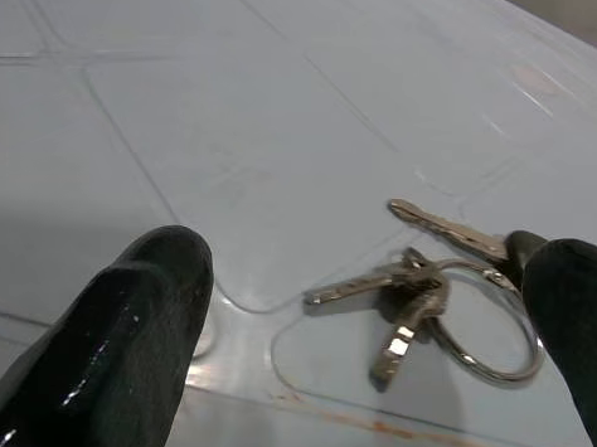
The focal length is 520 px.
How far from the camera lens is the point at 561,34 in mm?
758

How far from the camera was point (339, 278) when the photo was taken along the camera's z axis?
5.70 inches

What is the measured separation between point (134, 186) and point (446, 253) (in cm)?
10.4

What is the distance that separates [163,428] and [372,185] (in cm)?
12.4

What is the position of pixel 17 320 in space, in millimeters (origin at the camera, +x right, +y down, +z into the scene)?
(-54, 19, 103)

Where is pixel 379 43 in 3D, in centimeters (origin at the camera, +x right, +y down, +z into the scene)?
(5.4, -11.9, 33.0)

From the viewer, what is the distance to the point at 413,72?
0.311 m

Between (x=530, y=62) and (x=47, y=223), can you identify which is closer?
(x=47, y=223)

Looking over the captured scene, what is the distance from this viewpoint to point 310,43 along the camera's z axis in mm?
276

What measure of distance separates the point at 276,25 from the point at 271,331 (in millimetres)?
203

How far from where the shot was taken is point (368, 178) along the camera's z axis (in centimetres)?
19.1

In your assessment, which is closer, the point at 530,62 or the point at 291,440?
the point at 291,440

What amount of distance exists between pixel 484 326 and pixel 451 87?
209 millimetres

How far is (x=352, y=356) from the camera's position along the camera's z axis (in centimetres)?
12.7

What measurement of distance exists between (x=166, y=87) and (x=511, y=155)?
7.38 inches

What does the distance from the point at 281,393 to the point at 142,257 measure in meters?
0.047

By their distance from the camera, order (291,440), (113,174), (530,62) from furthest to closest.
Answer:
(530,62)
(113,174)
(291,440)

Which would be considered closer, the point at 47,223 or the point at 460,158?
the point at 47,223

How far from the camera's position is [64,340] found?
6.5 centimetres

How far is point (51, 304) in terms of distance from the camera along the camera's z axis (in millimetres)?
108

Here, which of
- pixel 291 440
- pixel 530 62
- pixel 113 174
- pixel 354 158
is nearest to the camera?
pixel 291 440

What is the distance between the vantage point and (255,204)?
0.155 meters

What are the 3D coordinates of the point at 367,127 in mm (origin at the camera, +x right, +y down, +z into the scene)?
(31, -43, 224)
